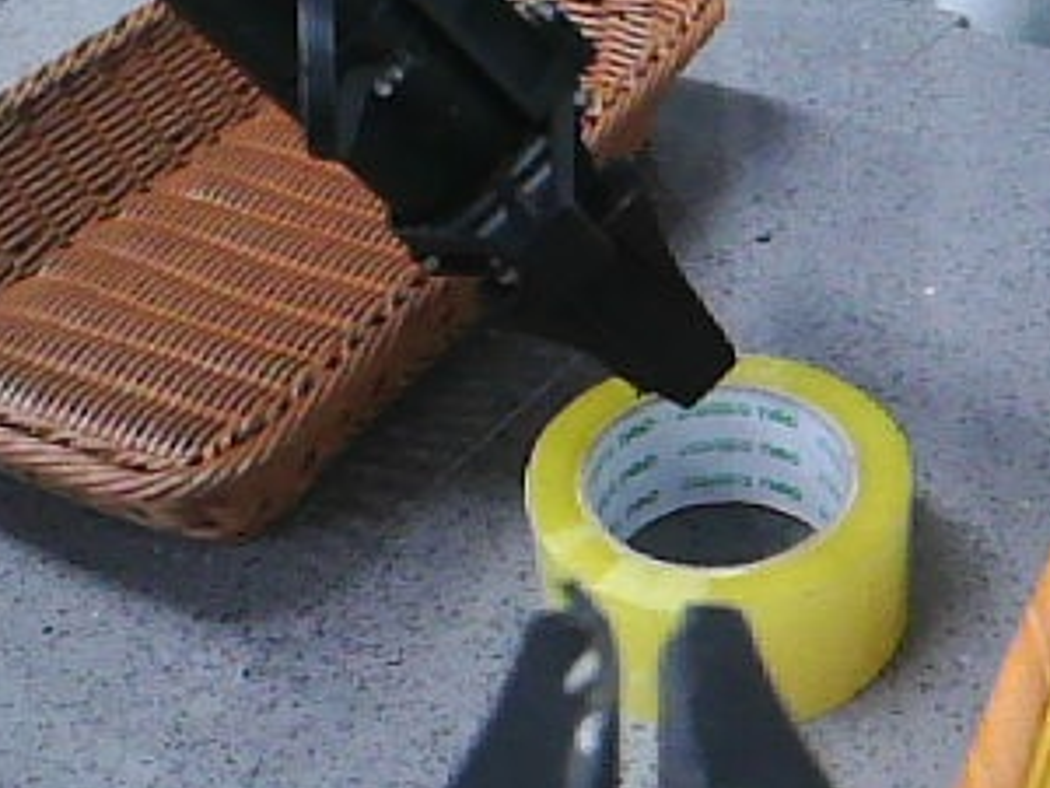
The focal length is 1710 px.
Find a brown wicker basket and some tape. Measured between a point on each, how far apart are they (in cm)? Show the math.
Brown wicker basket: pixel (106, 292), depth: about 65.4 cm
Tape: pixel (785, 439), depth: about 52.8 cm
Gap in the image plane: about 25.0 cm
Depth gap = 65.4 - 52.8 = 12.6 cm
Total distance = sqrt(gap in the image plane^2 + depth gap^2) = sqrt(25.0^2 + 12.6^2) = 28.0 cm
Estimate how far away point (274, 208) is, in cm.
69.2
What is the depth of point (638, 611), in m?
0.46
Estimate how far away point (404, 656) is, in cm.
50.7
